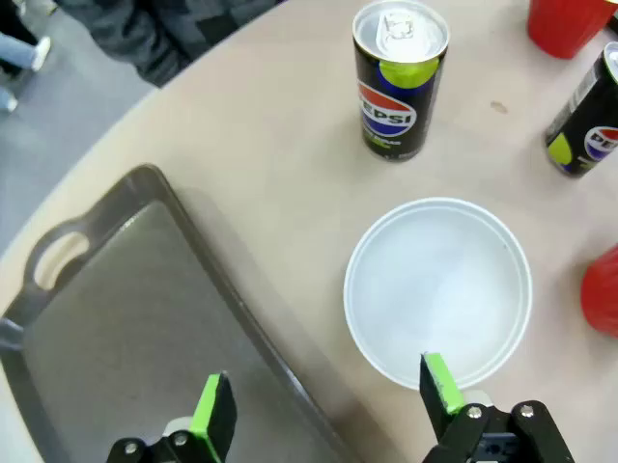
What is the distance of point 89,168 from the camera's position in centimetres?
27.2

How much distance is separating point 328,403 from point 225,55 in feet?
1.001

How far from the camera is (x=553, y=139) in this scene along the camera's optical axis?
22.8cm

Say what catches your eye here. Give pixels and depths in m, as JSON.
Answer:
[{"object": "bowl", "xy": [439, 290], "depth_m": 0.234}]

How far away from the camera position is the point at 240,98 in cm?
27.6

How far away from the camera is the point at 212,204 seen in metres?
0.256

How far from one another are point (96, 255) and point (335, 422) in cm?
22.5

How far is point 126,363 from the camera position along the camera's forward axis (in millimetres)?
232

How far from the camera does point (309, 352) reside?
0.230 m

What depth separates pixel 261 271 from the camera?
0.804 ft

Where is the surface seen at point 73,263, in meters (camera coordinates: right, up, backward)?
(-0.191, -0.021, -0.252)

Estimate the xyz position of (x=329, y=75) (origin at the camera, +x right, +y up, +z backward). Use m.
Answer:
(0.025, 0.141, -0.280)

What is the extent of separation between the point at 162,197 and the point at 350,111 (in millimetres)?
164

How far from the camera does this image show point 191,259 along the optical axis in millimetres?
246

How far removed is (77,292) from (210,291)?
12.1cm
